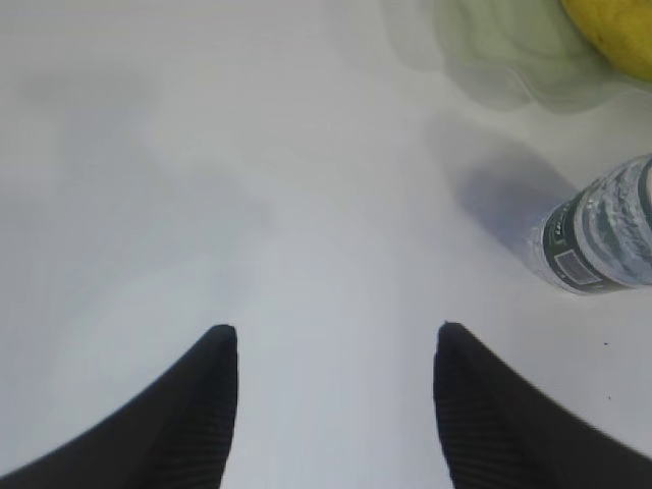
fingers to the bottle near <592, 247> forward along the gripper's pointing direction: 0.123 m.
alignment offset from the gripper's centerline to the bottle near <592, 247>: Right: 0.125 m, down: 0.022 m.
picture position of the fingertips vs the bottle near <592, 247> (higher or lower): Lower.
